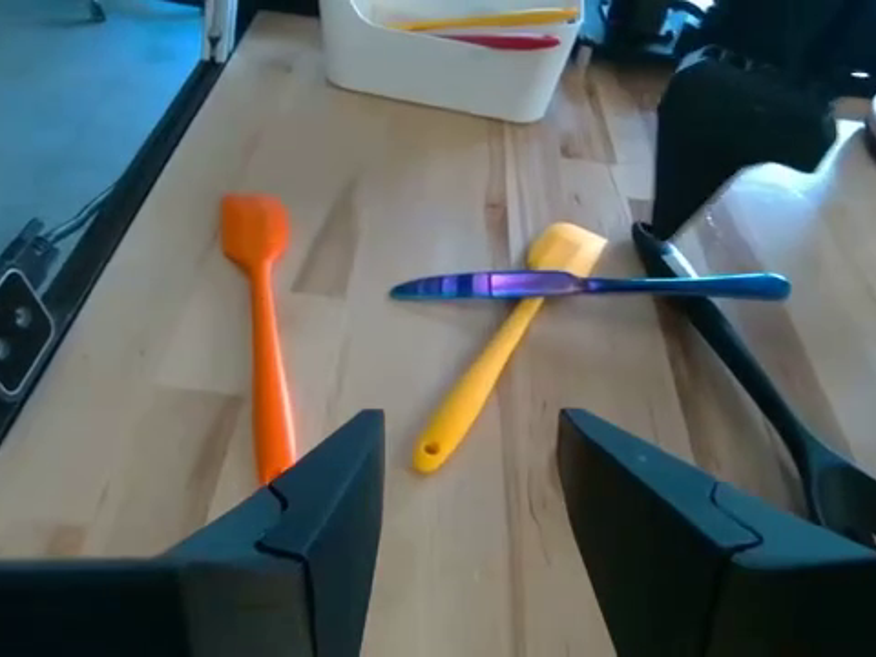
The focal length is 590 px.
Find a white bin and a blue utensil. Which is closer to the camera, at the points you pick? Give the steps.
White bin: at (415, 66), depth ≈ 44.4 cm
Blue utensil: at (519, 283), depth ≈ 33.4 cm
Compare the depths: 33.4 < 44.4
Closer: blue utensil
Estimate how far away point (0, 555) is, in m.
0.222
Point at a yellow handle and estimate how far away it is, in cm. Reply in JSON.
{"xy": [455, 417], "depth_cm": 27.6}
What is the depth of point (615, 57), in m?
0.558
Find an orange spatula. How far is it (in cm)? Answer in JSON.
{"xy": [252, 210], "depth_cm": 35.4}
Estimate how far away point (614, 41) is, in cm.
55.5
